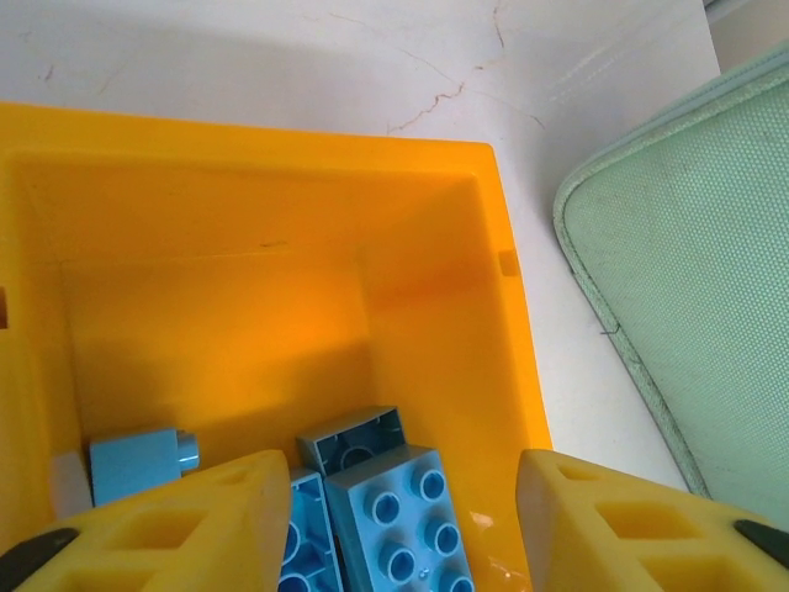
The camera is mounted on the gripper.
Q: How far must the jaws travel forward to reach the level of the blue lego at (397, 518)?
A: Approx. 2.5 cm.
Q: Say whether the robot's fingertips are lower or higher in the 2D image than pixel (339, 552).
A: Higher.
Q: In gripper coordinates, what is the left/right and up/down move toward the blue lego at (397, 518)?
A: Left: 0.1 cm, then down: 4.2 cm.
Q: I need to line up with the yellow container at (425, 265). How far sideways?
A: Right: 0.8 cm.
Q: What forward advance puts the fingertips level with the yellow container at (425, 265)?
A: Approx. 7.5 cm.
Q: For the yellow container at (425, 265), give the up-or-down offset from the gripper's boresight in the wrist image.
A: Up: 1.3 cm.
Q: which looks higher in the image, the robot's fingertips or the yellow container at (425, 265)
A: The yellow container at (425, 265).
